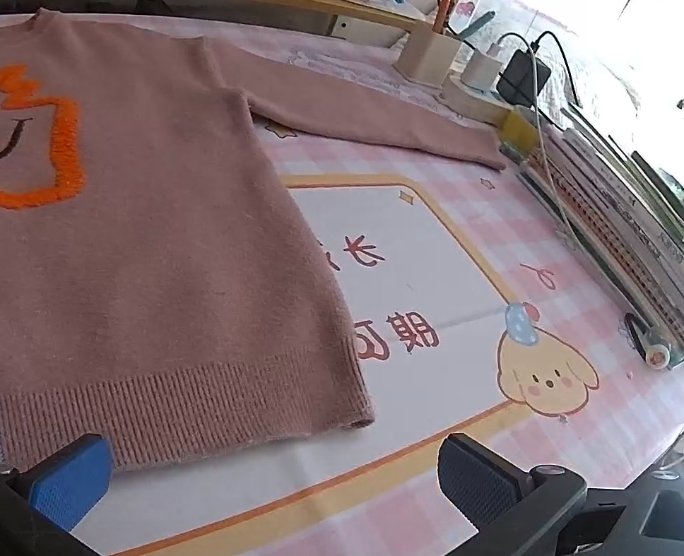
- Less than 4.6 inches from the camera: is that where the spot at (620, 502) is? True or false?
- true
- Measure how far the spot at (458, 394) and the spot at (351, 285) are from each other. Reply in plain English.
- Roughly 3.5 inches.
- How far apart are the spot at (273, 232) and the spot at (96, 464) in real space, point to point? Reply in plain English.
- approx 8.0 inches
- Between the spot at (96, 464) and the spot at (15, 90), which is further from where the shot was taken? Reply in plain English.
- It would be the spot at (15, 90).
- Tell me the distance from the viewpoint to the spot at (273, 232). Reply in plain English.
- 11.7 inches from the camera.
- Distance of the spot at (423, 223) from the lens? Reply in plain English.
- Close to 15.3 inches.
